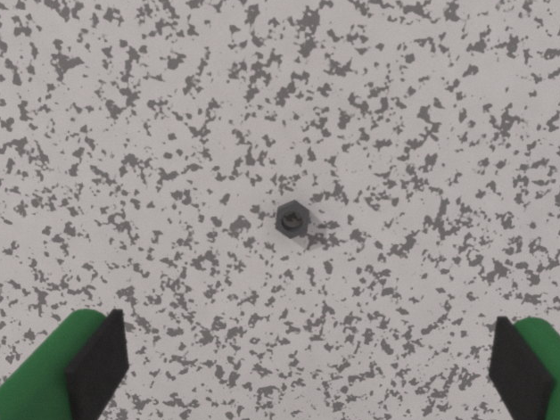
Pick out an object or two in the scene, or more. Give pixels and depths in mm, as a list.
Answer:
- nut (287, 229): 191 mm

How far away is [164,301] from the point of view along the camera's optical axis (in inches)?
8.18

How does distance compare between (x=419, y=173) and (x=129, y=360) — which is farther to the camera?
(x=129, y=360)

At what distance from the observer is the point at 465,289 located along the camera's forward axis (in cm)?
19.8

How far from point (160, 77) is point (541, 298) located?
18.0cm

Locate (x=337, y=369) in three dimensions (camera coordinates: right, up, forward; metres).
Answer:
(0.026, -0.071, 0.211)

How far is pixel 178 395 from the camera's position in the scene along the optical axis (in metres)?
0.219

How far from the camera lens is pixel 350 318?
20.4 cm

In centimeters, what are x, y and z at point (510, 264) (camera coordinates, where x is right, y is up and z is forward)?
(9.7, -2.3, 19.4)

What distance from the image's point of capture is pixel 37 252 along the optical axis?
0.206 meters

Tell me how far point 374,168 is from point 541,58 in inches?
2.93

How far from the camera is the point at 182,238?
20.0 centimetres

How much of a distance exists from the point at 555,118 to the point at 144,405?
21.3 cm

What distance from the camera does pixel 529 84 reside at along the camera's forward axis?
0.176 m

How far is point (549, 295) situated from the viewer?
0.196 m

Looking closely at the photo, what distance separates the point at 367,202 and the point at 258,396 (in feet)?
0.332
